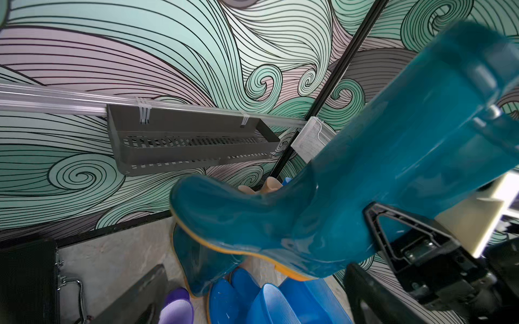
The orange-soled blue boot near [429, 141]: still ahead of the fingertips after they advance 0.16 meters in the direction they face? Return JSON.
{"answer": false}
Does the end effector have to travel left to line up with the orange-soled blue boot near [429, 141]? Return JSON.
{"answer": false}
